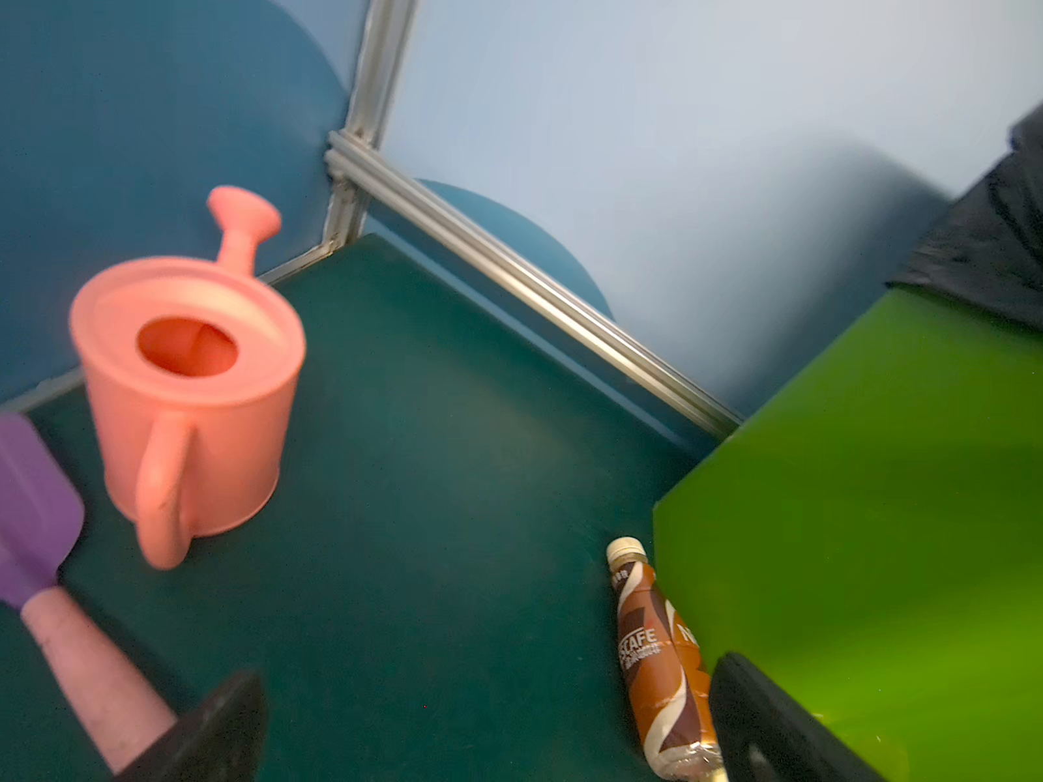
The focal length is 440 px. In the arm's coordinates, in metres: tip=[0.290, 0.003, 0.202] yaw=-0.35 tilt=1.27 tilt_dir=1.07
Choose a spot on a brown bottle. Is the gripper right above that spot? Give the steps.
Brown bottle: at (652, 650)
Where the gripper would land: below the image
Error right in the image ≈ 0.203 m
Error up in the image ≈ 0.082 m
Image right, in the arm's axes = (cos(yaw), sin(yaw)) = (cos(-0.35), sin(-0.35)) = (0.939, -0.343)
Image up, in the arm's axes = (-sin(yaw), cos(yaw)) = (0.343, 0.939)
Move = error right · image right + error up · image up = 0.203 · (0.939, -0.343) + 0.082 · (0.343, 0.939) = (0.219, 0.007) m
New position = tip + move = (0.290, 0.003) + (0.219, 0.007) = (0.509, 0.010) m
Length of the move = √(0.219² + 0.007²) = 0.219 m
Lined up (within 0.02 m)? 0.219 ≥ 0.02, so no
